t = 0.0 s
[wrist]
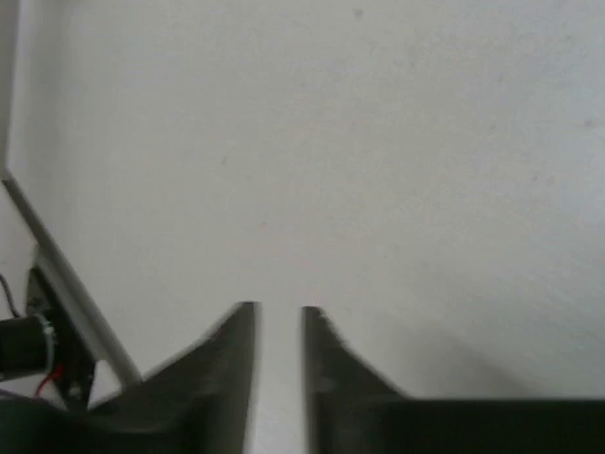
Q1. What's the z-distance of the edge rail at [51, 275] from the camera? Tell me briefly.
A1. The depth is 553mm.

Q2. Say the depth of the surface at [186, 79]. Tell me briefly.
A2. It's 352mm away.

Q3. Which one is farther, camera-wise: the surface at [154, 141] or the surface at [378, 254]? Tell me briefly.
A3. the surface at [154, 141]

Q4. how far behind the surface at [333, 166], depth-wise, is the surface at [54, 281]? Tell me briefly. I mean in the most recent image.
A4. 291mm.

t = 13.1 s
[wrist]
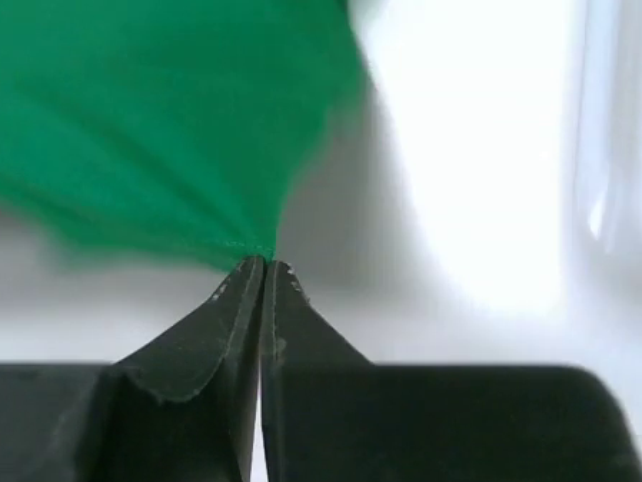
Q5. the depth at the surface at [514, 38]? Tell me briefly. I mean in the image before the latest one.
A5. 190mm or so.

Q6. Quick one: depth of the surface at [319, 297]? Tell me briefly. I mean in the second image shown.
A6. Around 400mm.

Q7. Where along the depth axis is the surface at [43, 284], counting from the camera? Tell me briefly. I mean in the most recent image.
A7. About 478mm from the camera.

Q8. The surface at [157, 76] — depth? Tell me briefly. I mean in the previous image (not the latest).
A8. 380mm, roughly.

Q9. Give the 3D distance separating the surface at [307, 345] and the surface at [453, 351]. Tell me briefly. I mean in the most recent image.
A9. Roughly 295mm in a straight line.

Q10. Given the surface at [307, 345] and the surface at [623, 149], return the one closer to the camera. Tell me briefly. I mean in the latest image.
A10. The surface at [307, 345].

